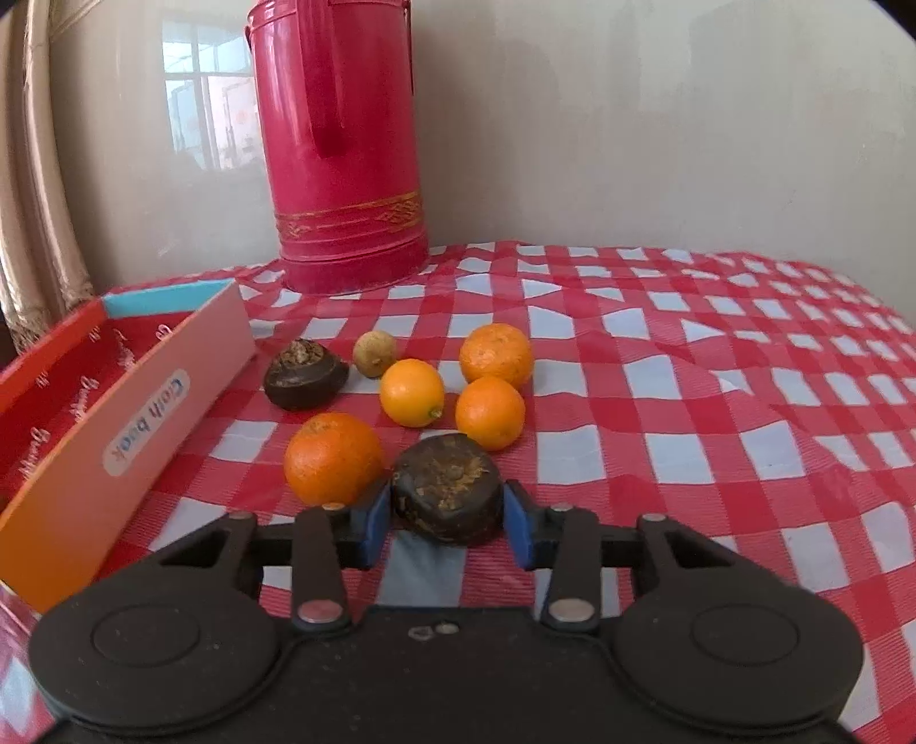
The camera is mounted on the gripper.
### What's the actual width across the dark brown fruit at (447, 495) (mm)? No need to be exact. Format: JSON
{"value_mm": 34}

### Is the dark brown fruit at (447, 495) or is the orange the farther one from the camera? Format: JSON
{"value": "orange"}

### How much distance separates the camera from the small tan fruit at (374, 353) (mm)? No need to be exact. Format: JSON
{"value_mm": 240}

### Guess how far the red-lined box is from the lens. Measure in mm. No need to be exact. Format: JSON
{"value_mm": 158}

